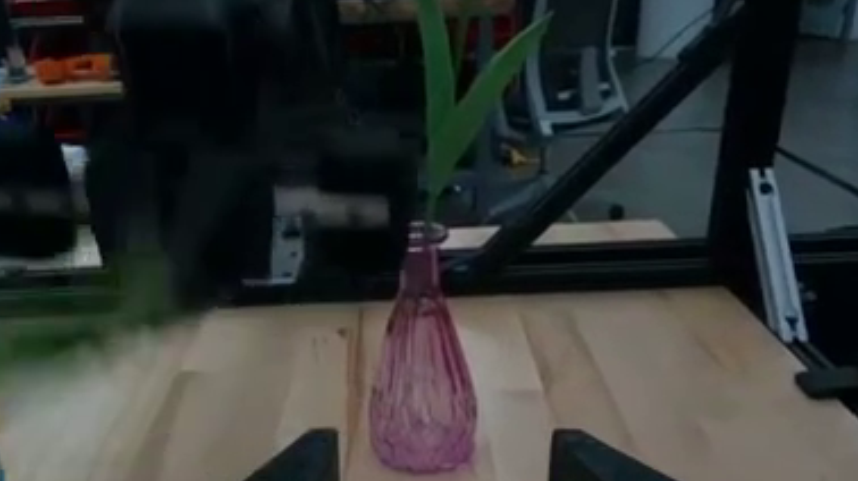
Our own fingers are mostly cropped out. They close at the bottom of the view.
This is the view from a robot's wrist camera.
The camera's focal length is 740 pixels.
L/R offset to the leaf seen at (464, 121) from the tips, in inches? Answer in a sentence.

The lateral shift required before the jaws line up with the leaf seen at (464, 121) is 1.1 inches right.

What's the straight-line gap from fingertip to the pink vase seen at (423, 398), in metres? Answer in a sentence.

The pink vase seen at (423, 398) lies roughly 0.320 metres from the fingertips.

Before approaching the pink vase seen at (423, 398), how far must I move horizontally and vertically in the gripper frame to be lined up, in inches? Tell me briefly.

You'd move 0.4 inches right and 4.8 inches down.

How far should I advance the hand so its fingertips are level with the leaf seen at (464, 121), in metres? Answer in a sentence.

For the fingertips to be even with the leaf seen at (464, 121), the arm must advance 0.276 metres.

